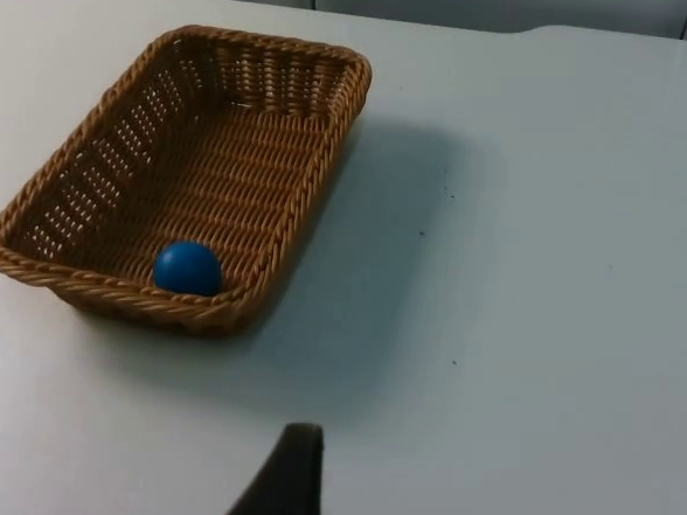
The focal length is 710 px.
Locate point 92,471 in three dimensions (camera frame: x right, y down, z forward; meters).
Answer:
(-0.148, 0.126, 0.420)

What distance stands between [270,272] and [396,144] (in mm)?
226

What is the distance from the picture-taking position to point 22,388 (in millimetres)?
463

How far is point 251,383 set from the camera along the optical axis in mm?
457

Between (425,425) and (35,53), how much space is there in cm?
57.1

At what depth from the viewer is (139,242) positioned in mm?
537

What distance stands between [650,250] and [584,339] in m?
0.103

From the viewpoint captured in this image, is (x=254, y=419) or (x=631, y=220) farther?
(x=631, y=220)

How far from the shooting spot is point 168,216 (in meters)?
0.556

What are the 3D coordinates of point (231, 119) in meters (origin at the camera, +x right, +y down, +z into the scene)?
(-0.099, -0.122, 0.640)

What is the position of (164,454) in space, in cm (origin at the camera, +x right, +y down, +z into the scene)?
(-10.7, 11.8, 42.5)

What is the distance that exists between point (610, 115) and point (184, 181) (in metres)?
0.376

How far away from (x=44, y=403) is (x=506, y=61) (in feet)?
1.689

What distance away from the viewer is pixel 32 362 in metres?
0.476

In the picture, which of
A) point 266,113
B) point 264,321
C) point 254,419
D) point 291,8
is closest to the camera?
point 254,419

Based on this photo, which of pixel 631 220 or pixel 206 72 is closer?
pixel 631 220

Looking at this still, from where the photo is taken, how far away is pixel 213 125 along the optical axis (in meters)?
0.634

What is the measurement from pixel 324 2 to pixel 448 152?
1.071 ft

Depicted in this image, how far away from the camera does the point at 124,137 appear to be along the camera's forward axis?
578 millimetres

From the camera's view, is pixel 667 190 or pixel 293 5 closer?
pixel 667 190

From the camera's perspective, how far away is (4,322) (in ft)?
1.643

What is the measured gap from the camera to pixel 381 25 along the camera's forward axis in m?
0.762

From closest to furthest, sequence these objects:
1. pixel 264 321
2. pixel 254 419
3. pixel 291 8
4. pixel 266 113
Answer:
pixel 254 419
pixel 264 321
pixel 266 113
pixel 291 8
